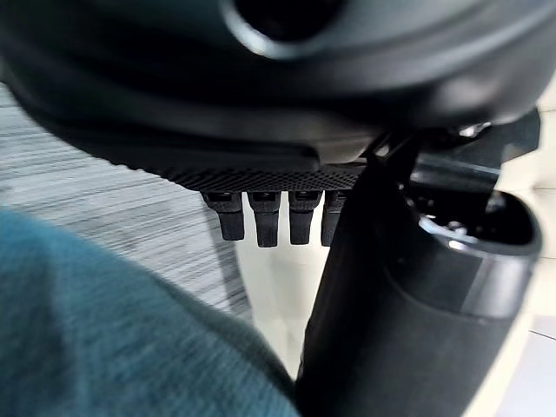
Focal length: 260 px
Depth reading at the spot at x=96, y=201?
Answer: 557 mm
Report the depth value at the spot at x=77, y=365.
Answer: 62 mm
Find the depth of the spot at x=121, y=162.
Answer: 67 mm
